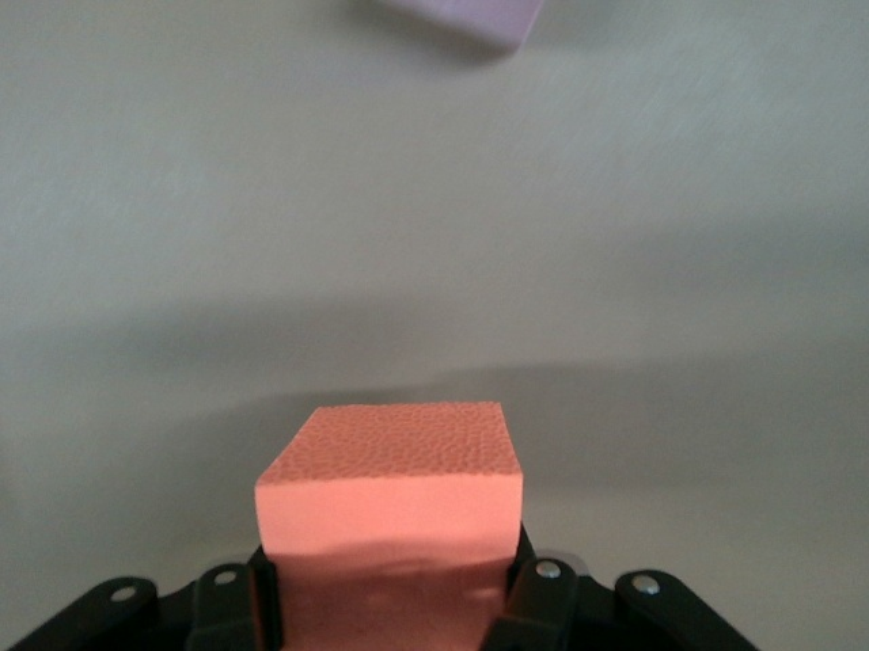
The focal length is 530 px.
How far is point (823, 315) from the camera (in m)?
0.23
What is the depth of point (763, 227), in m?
0.23
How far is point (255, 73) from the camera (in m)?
0.22
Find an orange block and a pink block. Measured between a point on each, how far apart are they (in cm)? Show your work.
Orange block: at (390, 502), depth ≈ 11.8 cm
Pink block: at (503, 23), depth ≈ 21.1 cm
Offset in the image plane ≈ 16.7 cm
Depth offset = 21.1 - 11.8 = 9.3 cm
Distance = √(offset in the image plane² + depth offset²) = √(16.7² + 9.3²) = 19.1 cm
